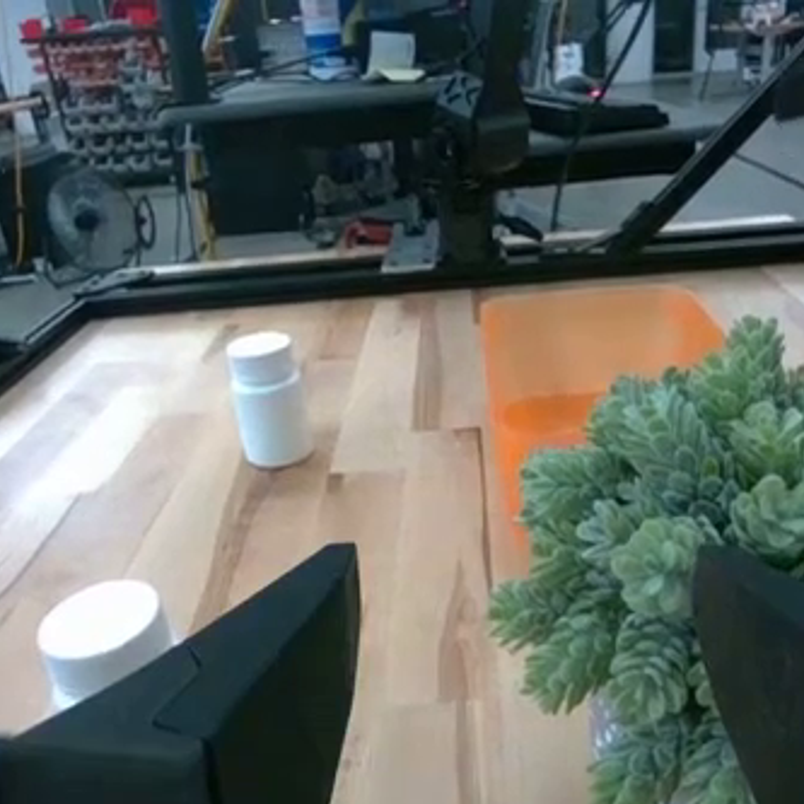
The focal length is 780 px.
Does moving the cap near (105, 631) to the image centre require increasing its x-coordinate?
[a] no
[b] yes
b
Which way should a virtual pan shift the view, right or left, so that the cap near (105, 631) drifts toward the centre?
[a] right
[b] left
b
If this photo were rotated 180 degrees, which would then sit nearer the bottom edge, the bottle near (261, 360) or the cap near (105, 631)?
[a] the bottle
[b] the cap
a
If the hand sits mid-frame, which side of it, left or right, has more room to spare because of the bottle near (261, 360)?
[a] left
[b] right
b
